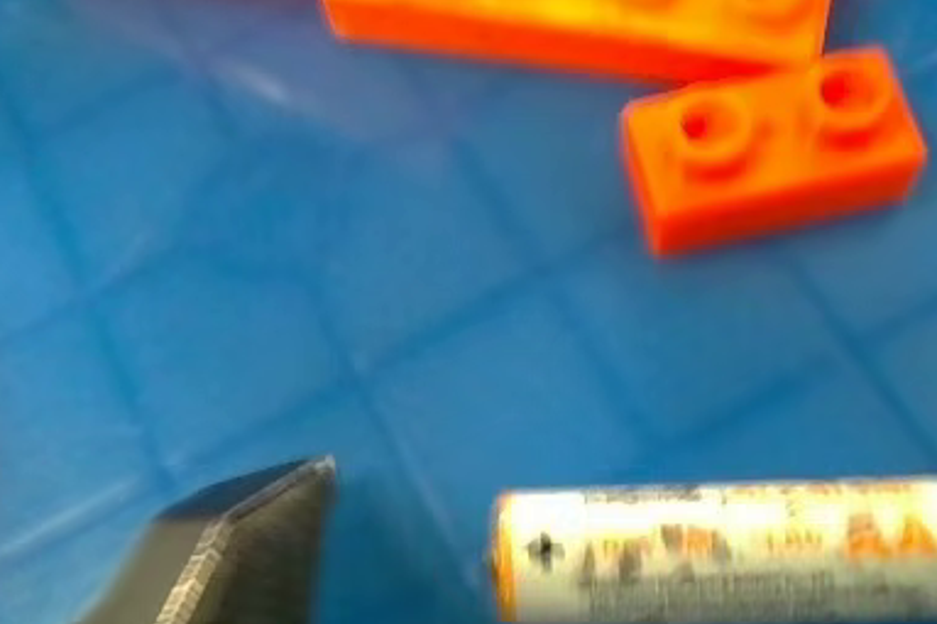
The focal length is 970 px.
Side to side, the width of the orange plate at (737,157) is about 1.8 cm.
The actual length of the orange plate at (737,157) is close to 3.2 cm.
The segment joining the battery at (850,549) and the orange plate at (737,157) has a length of 4.5 cm.
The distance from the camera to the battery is 9.3 cm.
